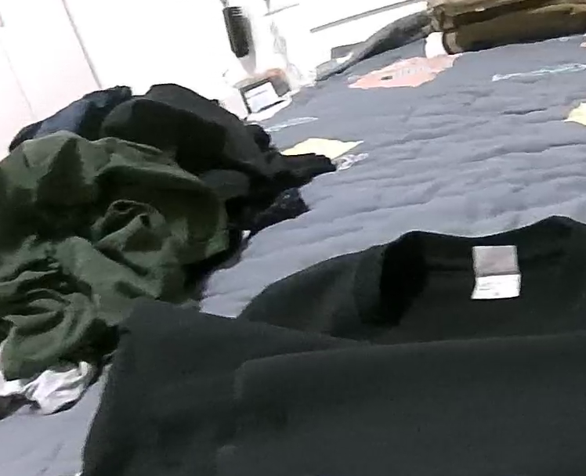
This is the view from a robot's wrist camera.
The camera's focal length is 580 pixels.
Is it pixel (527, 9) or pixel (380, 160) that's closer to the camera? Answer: pixel (380, 160)
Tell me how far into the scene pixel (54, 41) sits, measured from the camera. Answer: 2.37 m
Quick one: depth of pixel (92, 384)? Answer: 0.55 m
